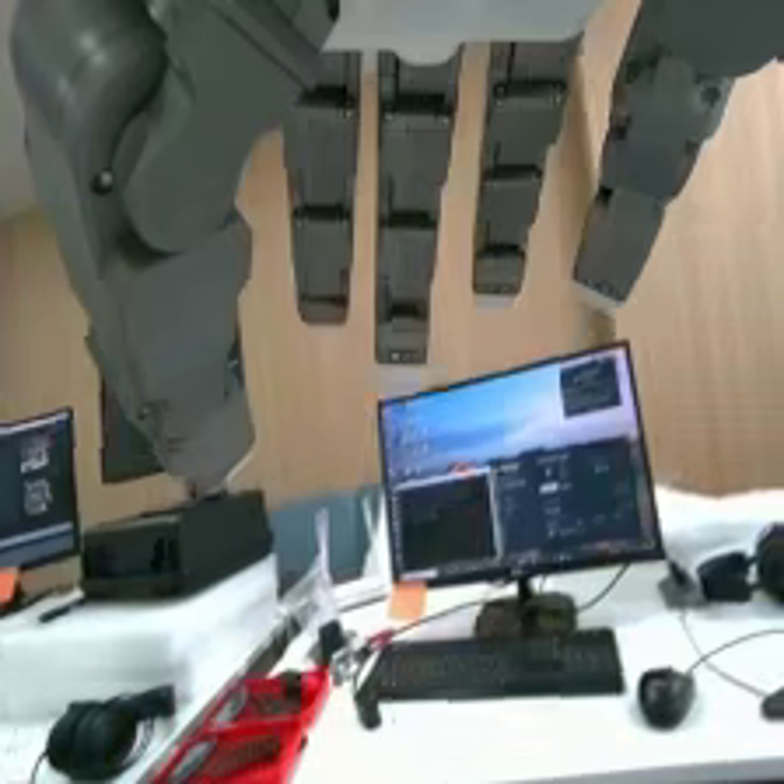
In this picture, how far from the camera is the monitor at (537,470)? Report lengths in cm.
97.2 cm or so.
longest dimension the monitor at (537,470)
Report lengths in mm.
I'd say 528 mm.
